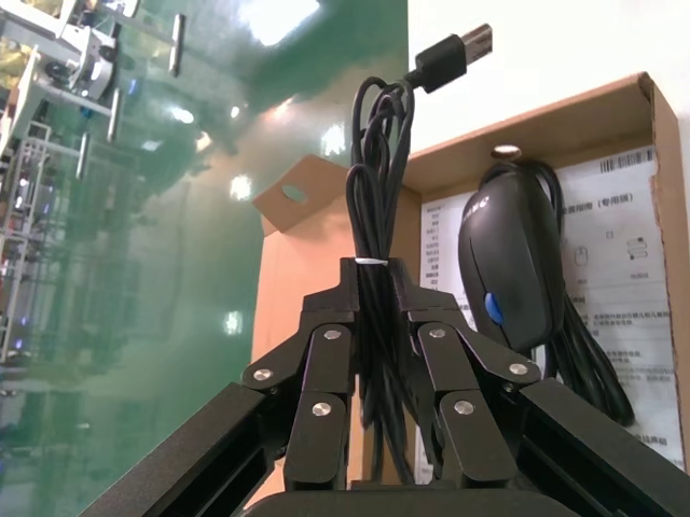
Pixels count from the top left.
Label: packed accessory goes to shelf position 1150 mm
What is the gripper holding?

It is holding a bundled black cable with a USB plug on its end.

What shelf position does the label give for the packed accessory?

The label gives a shelf position of 1150 mm.

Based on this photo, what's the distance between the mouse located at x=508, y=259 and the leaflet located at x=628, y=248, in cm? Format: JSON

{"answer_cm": 7}

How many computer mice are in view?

Just one

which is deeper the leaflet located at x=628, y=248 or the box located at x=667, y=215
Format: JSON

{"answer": "leaflet"}

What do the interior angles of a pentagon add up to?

The interior angles of a pentagon add up to 540 degrees.

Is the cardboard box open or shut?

Open

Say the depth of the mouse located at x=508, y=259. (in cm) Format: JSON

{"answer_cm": 25}

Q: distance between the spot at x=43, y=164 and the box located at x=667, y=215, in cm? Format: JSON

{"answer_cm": 572}

